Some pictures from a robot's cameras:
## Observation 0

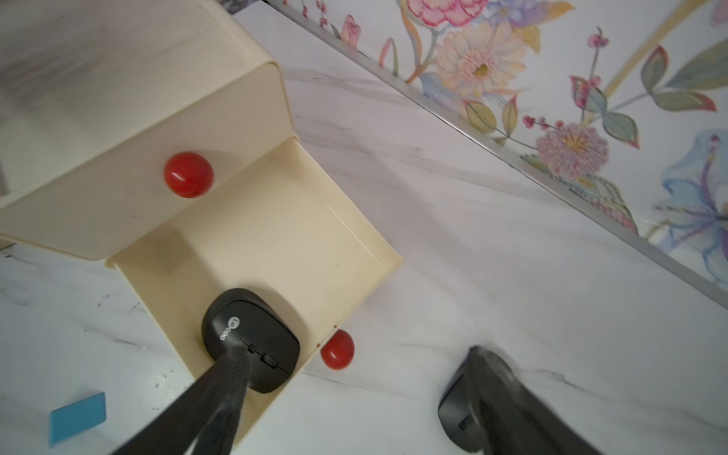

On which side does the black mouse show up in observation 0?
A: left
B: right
A
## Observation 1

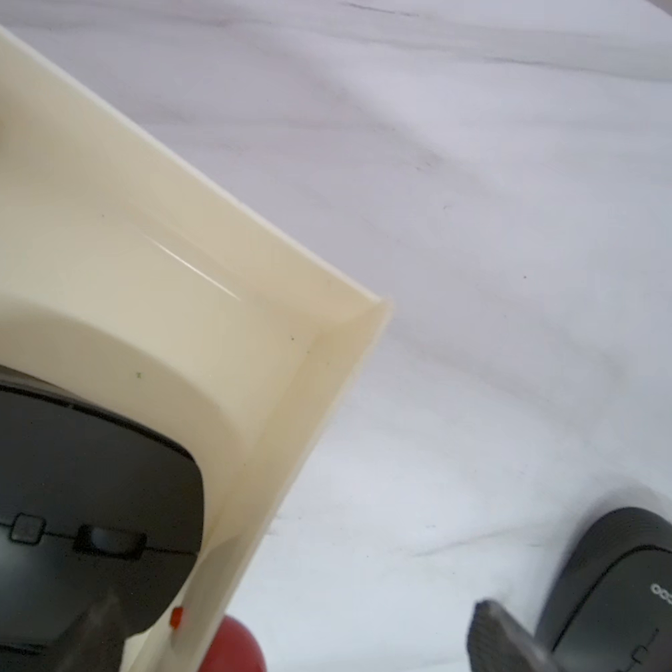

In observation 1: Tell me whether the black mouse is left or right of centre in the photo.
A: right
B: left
A
